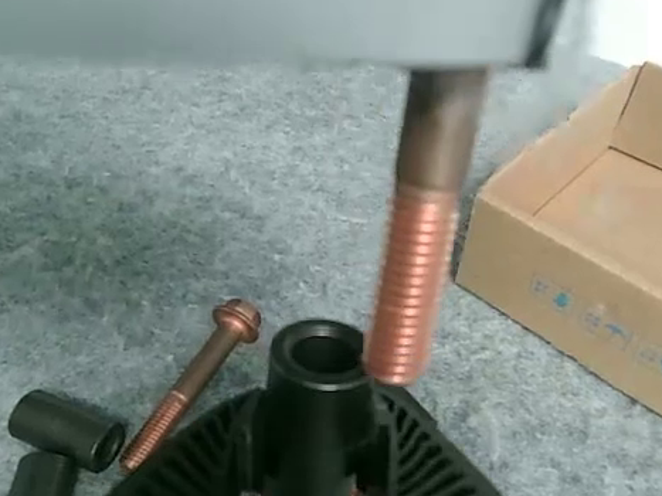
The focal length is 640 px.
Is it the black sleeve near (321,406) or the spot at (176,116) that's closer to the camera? It's the black sleeve near (321,406).
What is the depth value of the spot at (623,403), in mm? About 241 millimeters.
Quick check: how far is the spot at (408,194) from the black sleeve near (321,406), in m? Estimated: 0.04 meters.
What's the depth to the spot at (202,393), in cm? Around 24 centimeters.
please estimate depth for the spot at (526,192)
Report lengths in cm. About 29 centimeters from the camera.
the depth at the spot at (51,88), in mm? The spot at (51,88) sits about 384 millimeters away.
